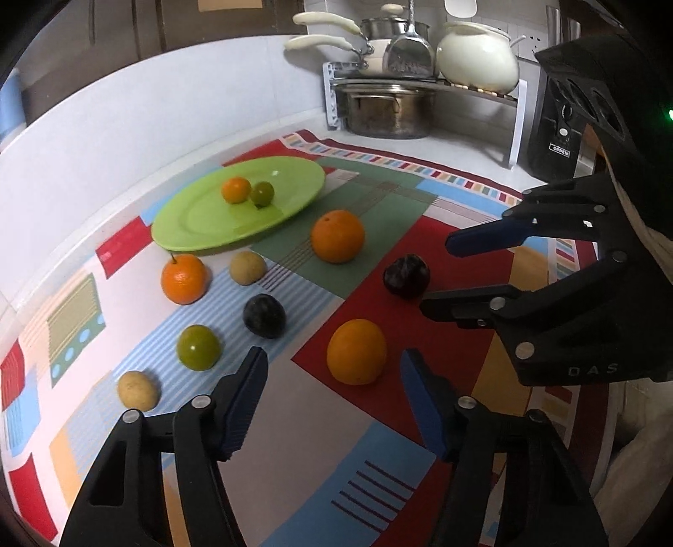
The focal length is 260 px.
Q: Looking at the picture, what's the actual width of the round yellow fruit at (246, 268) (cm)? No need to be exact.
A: 3
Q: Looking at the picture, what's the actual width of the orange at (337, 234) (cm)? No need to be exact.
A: 4
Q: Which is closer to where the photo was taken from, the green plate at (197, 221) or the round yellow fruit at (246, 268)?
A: round yellow fruit
